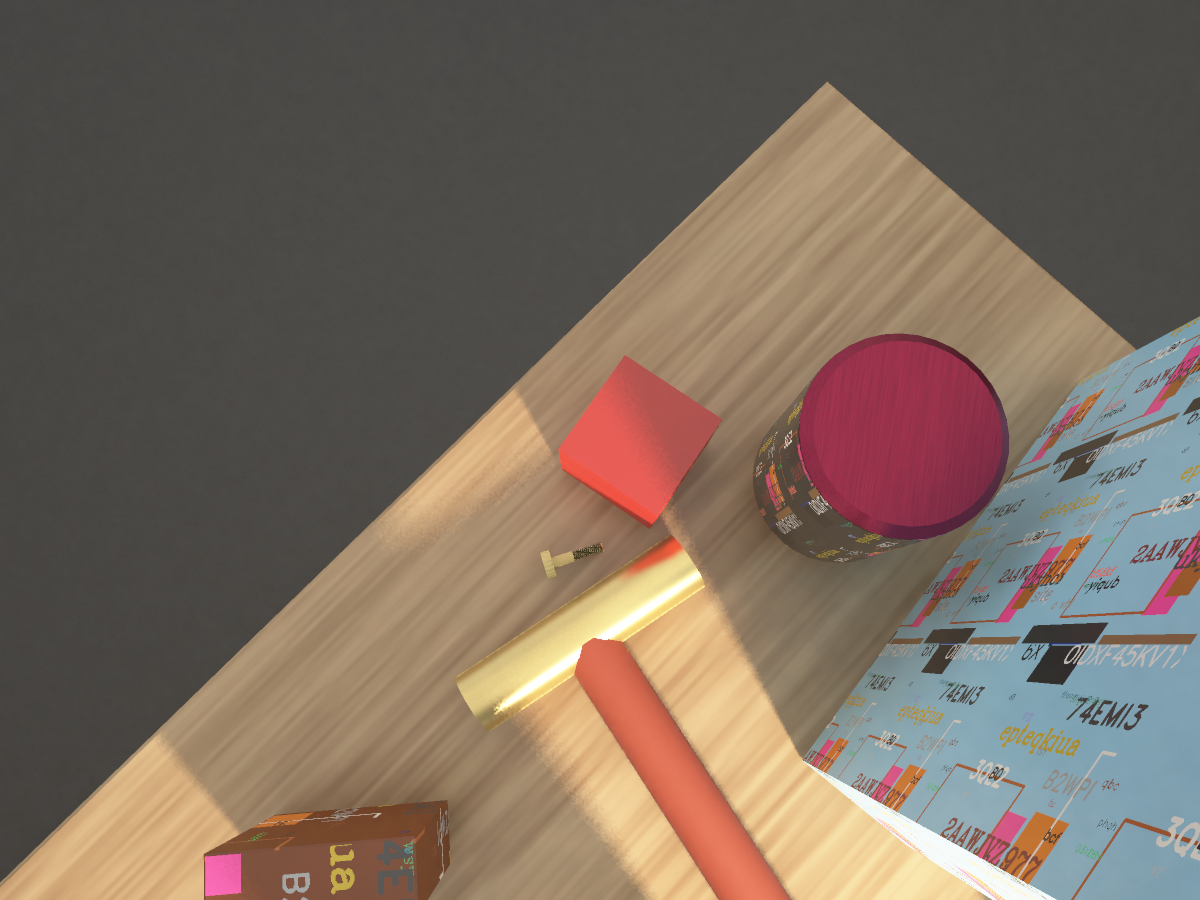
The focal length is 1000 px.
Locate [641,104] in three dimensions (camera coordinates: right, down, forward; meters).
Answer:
(0.062, -0.518, 1.504)

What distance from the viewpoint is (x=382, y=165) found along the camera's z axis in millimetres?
1481

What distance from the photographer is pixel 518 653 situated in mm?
416

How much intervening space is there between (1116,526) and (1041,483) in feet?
0.342

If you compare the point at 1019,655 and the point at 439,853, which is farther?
the point at 439,853

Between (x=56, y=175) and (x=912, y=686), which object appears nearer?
(x=912, y=686)

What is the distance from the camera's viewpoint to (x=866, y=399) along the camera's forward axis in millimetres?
351

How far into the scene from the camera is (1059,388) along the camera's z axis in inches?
18.35

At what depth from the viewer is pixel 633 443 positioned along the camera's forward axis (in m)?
0.410

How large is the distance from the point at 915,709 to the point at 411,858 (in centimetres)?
18.2

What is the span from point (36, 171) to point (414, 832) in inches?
57.43

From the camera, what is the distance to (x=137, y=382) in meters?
1.415

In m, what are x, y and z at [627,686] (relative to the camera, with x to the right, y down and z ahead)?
(0.011, 0.098, 0.414)

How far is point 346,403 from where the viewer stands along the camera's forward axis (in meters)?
1.412

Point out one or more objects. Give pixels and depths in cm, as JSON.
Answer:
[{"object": "can", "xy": [882, 450], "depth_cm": 34.7}, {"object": "cube", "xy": [637, 441], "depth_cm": 41.0}]

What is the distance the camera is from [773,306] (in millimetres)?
472

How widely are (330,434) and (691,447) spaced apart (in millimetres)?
1077

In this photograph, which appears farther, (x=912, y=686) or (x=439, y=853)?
(x=439, y=853)
